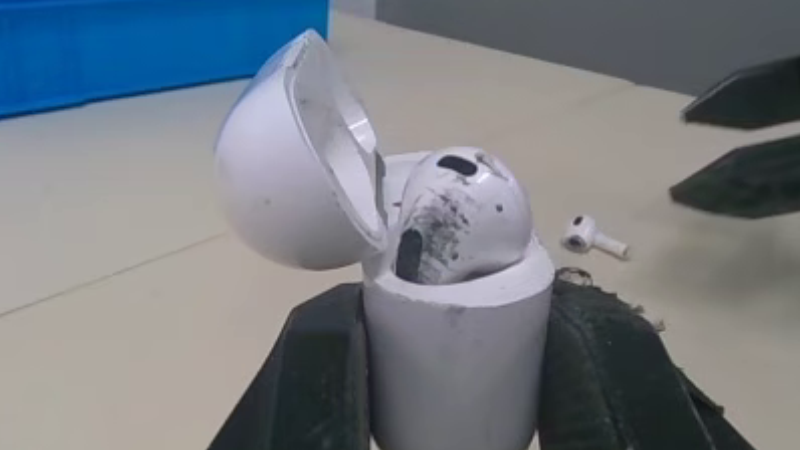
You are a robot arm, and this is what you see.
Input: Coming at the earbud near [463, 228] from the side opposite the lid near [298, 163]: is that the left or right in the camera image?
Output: right
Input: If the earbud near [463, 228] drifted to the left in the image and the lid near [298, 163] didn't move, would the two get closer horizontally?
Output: yes
